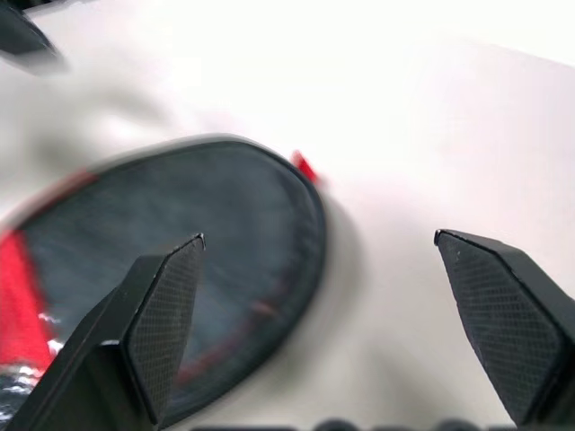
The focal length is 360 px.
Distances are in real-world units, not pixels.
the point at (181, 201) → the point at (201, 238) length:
5.3 inches.
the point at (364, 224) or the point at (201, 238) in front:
The point at (201, 238).
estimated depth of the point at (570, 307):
2.5 inches.
